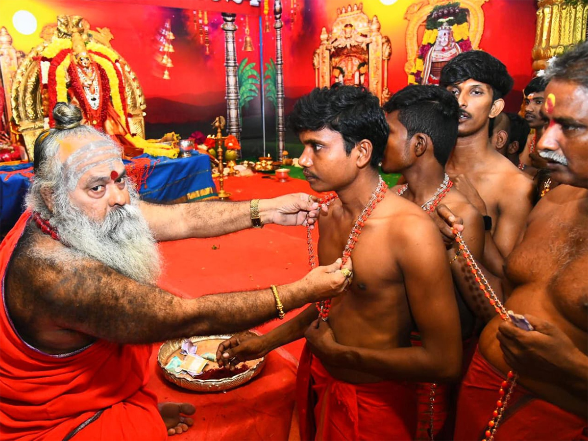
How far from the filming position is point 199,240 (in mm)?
6566

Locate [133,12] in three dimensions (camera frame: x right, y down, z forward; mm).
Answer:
(-3907, -5037, 10680)

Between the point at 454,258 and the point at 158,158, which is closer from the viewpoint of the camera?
the point at 454,258

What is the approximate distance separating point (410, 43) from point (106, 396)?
377 inches

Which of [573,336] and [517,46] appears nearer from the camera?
[573,336]

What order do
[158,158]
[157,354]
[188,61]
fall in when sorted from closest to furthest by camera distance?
[157,354], [158,158], [188,61]

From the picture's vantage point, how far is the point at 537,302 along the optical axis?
178 cm

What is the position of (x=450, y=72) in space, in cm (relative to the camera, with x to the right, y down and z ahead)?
(105, -99, 295)

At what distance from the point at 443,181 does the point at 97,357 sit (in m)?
2.10

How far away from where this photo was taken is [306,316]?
2.55 m

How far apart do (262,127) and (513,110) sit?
7022 millimetres

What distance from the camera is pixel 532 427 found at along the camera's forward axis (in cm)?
178

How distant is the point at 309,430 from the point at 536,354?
1.47 meters

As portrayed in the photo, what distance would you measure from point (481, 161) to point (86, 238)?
8.07 ft

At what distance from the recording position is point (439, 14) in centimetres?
912

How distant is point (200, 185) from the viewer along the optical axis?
337 inches

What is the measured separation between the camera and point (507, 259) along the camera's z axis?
204 cm

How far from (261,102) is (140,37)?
146 inches

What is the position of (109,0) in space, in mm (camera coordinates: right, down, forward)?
(-4333, -5174, 10336)

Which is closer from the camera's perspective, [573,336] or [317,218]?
[573,336]

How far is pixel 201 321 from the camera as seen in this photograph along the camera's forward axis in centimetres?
205

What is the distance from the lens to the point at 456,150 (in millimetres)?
3057

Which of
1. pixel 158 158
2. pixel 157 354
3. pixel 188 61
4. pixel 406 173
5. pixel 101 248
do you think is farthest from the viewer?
pixel 188 61
